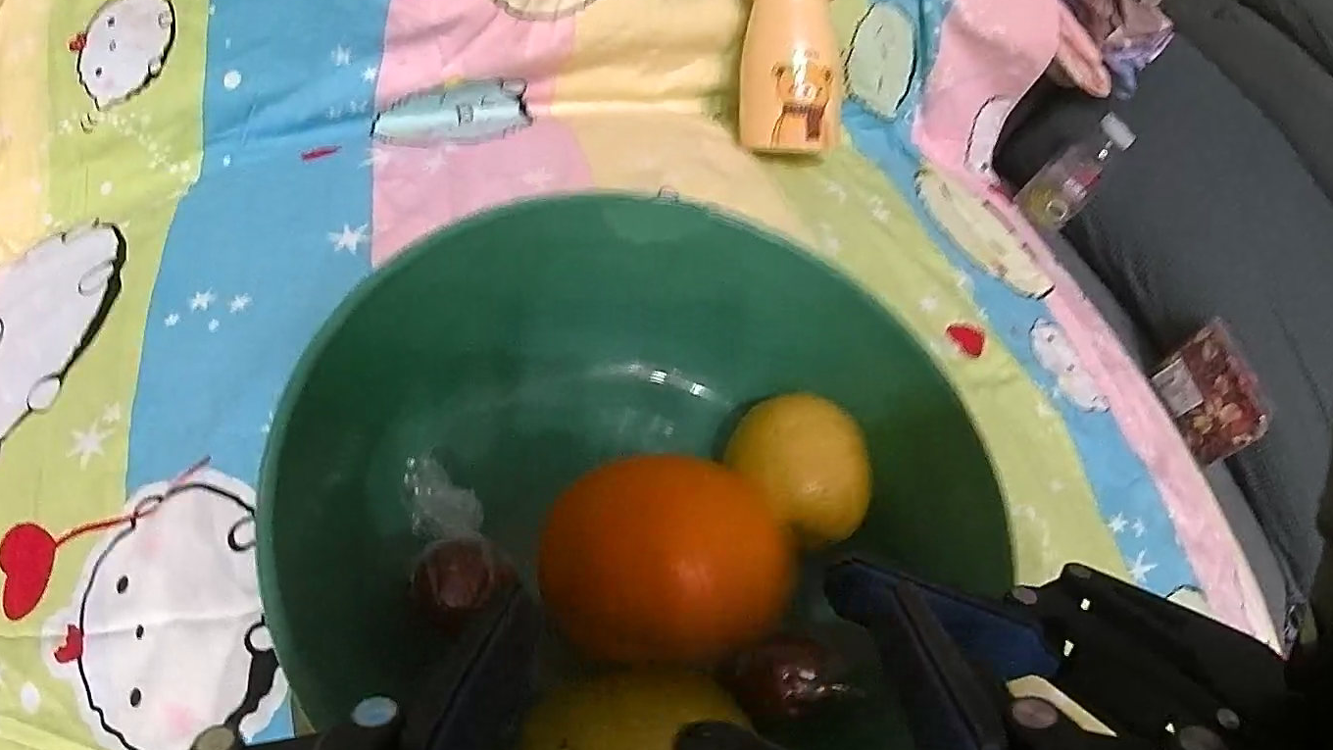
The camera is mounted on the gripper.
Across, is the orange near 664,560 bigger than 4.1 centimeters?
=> Yes.
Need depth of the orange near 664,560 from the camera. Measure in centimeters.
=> 13.1 centimeters.
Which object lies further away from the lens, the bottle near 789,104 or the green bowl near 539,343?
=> The bottle is the farther one.
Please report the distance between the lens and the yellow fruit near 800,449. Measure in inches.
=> Close to 7.8 inches.
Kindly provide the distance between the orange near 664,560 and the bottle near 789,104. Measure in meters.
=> approx 0.322 meters
